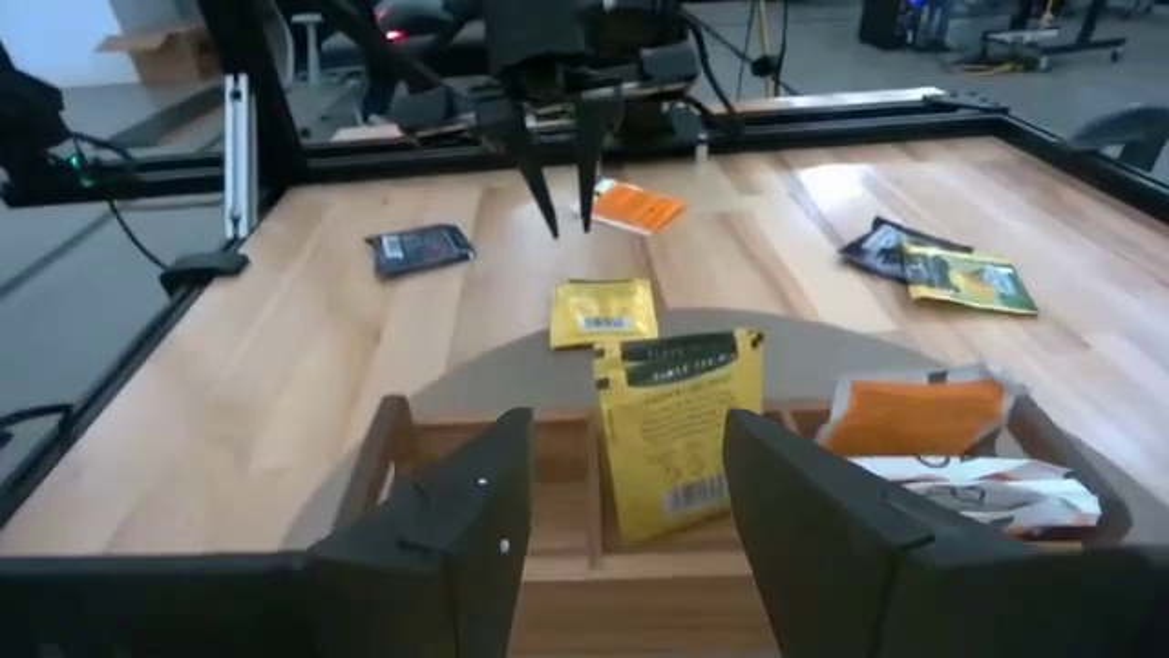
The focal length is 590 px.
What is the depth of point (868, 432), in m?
0.22
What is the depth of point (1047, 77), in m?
3.40
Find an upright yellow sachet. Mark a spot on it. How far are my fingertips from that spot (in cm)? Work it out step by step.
Where the fingertips would meet: at (637, 432), depth: about 10.9 cm
Upright yellow sachet: at (676, 430), depth: about 22.3 cm
Forward = object depth - fingertip depth = 22.3 - 10.9 = 11.4 cm
Right of the fingertips: about 2.6 cm
Down from the fingertips: about 1.9 cm
Distance = sqrt(forward^2 + right^2 + down^2) = sqrt(11.4^2 + 2.6^2 + 1.9^2) = 11.8 cm
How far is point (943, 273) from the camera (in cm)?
38.6
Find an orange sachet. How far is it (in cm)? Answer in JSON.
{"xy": [640, 205], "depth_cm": 50.0}
